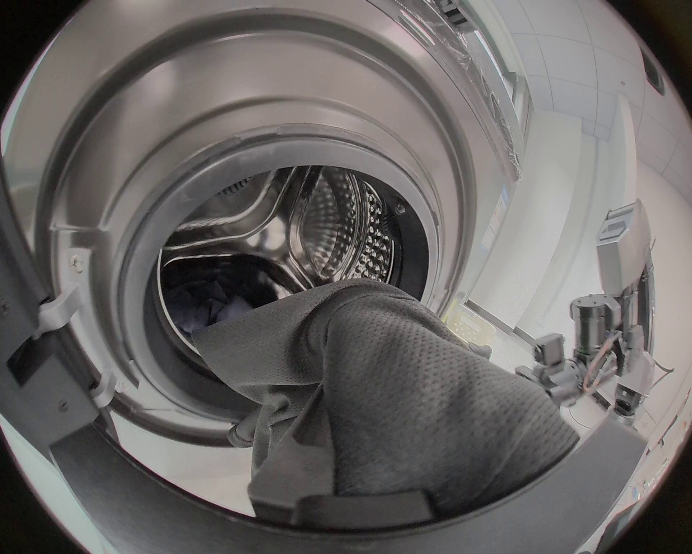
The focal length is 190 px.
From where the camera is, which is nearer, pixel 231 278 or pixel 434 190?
pixel 434 190

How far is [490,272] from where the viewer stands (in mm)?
1897

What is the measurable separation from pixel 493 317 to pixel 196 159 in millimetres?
2677

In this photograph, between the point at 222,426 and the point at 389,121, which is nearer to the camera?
the point at 389,121

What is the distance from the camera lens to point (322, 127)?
88 millimetres

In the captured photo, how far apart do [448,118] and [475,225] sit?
144mm

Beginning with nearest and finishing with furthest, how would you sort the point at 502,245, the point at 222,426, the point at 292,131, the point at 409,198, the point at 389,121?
1. the point at 292,131
2. the point at 389,121
3. the point at 409,198
4. the point at 222,426
5. the point at 502,245

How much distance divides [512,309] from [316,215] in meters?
2.455

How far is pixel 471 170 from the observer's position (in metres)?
0.160

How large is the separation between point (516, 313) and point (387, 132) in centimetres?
256.2

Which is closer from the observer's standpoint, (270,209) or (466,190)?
(466,190)

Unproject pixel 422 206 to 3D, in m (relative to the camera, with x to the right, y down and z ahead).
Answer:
(0.068, -0.062, 0.153)

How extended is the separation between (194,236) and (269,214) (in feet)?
0.516

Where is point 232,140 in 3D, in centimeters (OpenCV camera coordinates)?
(-5.5, -6.6, 6.9)

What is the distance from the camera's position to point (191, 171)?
0.216 feet

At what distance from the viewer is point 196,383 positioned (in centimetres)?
14.9

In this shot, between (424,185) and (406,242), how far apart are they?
7.9cm

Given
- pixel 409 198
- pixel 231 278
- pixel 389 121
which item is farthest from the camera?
pixel 231 278

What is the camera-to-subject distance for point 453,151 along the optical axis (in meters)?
0.144

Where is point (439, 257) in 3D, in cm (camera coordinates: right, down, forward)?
(11.0, -2.3, 20.7)

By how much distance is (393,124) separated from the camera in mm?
110

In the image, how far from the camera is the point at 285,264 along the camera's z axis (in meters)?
0.420

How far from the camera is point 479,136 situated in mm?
139
